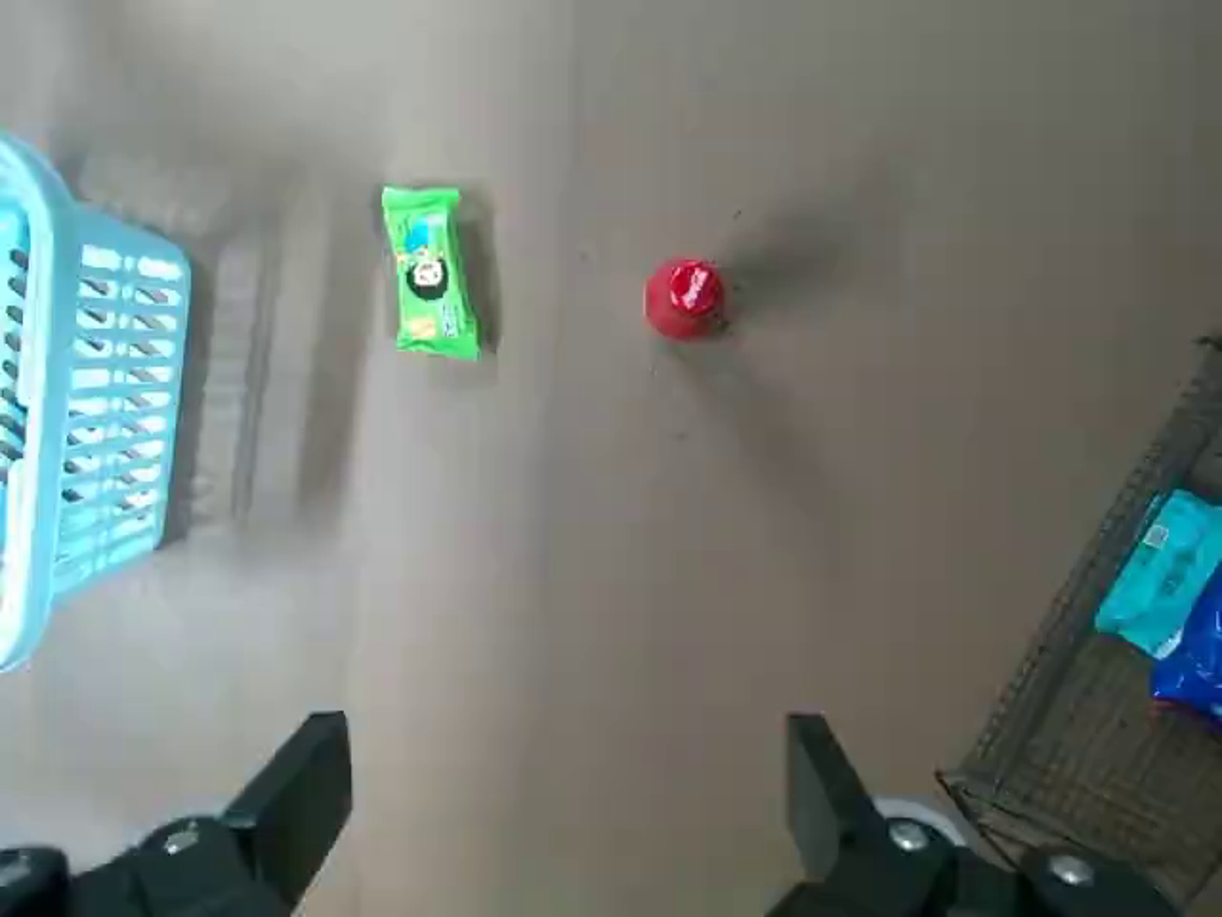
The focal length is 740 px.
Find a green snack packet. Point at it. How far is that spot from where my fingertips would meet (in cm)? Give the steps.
Where the fingertips would meet: pixel (573, 721), depth ≈ 15.6 cm
Green snack packet: pixel (440, 323), depth ≈ 53.5 cm
Ahead = object depth - fingertip depth = 53.5 - 15.6 = 37.9 cm
Right of the fingertips ≈ -11.7 cm
Down from the fingertips ≈ -15.4 cm
Straight-line distance = √(ahead² + right² + down²) = √(37.9² + (-11.7)² + (-15.4)²) = 42.5 cm
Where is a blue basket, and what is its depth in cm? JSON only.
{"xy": [96, 291], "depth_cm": 46.4}
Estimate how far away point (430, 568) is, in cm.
59.2
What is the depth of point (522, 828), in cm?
61.6
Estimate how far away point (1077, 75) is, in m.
0.527
